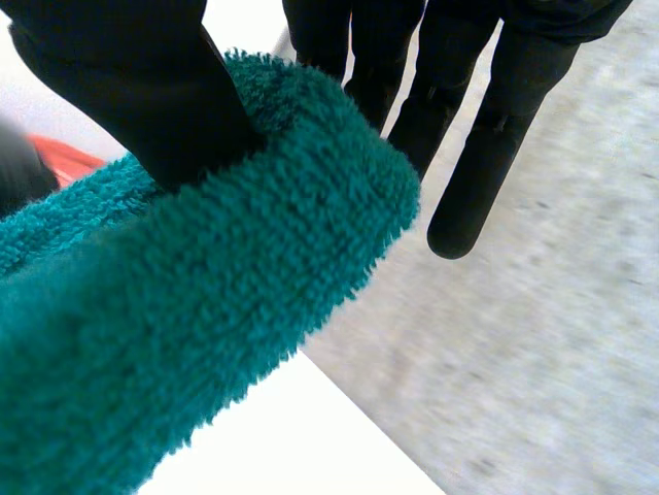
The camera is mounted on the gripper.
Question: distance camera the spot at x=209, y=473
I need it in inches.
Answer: The spot at x=209, y=473 sits 15.4 inches from the camera.

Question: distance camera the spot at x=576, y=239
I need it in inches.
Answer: In camera coordinates, the spot at x=576, y=239 has a depth of 21.6 inches.

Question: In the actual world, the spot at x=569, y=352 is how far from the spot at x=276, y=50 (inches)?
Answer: As the crow flies, the spot at x=569, y=352 to the spot at x=276, y=50 is 31.7 inches.

